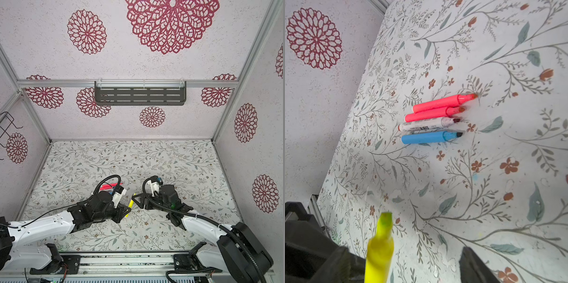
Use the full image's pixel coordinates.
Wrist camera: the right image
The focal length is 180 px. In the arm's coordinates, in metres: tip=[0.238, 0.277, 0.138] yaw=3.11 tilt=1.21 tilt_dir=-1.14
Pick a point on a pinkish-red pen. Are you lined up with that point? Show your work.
Pinkish-red pen: at (443, 100)
Going straight down, the gripper lands at: (503, 260)
Error right in the image ≈ -0.023 m
Error up in the image ≈ 0.194 m
Image right, in the arm's axes = (cos(yaw), sin(yaw)) = (cos(3.11), sin(3.11)) = (-1.000, 0.032)
Image up, in the arm's axes = (-sin(yaw), cos(yaw)) = (-0.032, -1.000)
Move = error right × image right + error up × image up = -0.023 × (-1.000, 0.032) + 0.194 × (-0.032, -1.000) = (0.017, -0.195) m
New position = tip + move = (0.238, 0.277) + (0.017, -0.195) = (0.255, 0.082) m
Distance to move = √(0.017² + (-0.195)²) = 0.196 m
Lined up (within 0.02 m)? 0.196 ≥ 0.02, so no
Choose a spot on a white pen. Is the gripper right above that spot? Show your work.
White pen: at (424, 125)
Going straight down, the gripper lands at: (503, 260)
Error right in the image ≈ -0.064 m
Error up in the image ≈ 0.176 m
Image right, in the arm's axes = (cos(yaw), sin(yaw)) = (cos(3.11), sin(3.11)) = (-1.000, 0.032)
Image up, in the arm's axes = (-sin(yaw), cos(yaw)) = (-0.032, -1.000)
Move = error right × image right + error up × image up = -0.064 × (-1.000, 0.032) + 0.176 × (-0.032, -1.000) = (0.058, -0.178) m
New position = tip + move = (0.238, 0.277) + (0.058, -0.178) = (0.296, 0.099) m
Distance to move = √(0.058² + (-0.178)²) = 0.187 m
Lined up (within 0.02 m)? 0.187 ≥ 0.02, so no
